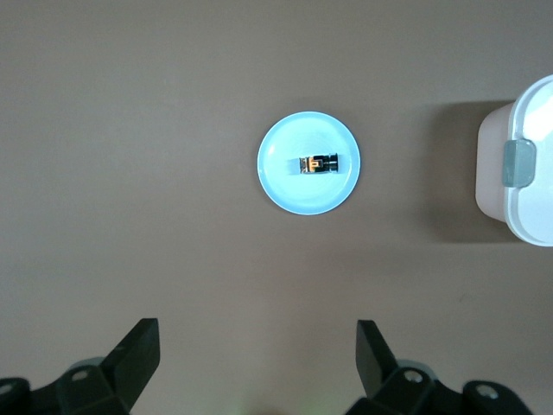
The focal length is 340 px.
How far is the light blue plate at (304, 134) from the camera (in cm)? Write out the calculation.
Actual span: about 18.5 cm
Edge pixels: (308, 111), (308, 214)
Span in the image = 214 - 111 = 103 px
Distance from the camera = focal length * actual span / span in the image = 340 * 18.5 / 103 = 61.1 cm
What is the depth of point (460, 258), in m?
0.631
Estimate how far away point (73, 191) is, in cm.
65.1
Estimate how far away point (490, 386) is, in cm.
9.7
